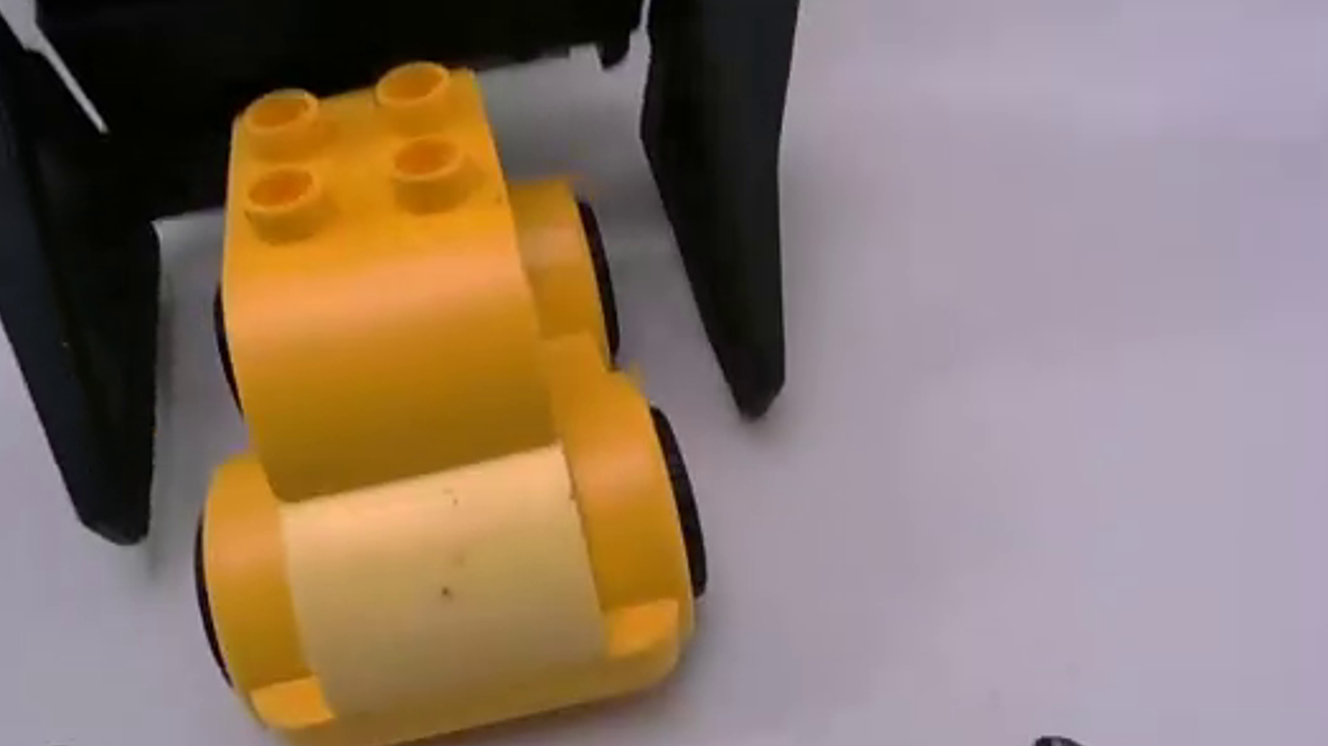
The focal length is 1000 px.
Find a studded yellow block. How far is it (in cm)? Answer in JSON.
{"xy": [443, 549], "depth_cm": 10.8}
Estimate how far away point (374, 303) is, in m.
0.105
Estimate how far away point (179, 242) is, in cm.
21.8
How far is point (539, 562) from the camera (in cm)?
10.9
